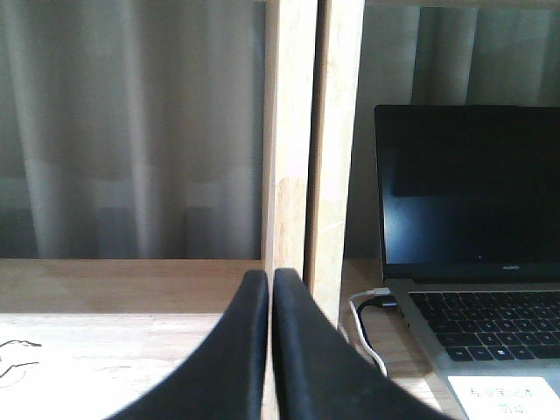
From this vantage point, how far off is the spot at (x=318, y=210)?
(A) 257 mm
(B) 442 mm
(A) 257 mm
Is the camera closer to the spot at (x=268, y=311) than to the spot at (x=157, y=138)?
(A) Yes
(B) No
(A) Yes
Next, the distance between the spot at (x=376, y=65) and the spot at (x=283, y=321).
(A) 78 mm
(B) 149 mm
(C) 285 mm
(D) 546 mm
(D) 546 mm
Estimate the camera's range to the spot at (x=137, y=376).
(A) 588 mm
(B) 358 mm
(B) 358 mm
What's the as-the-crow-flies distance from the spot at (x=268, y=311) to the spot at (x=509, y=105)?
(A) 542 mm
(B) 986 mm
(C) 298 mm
(A) 542 mm
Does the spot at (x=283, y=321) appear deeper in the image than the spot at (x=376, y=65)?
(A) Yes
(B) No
(B) No
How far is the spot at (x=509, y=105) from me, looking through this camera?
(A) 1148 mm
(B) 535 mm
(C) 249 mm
(B) 535 mm
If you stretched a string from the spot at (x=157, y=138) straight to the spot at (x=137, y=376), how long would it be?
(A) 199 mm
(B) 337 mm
(B) 337 mm
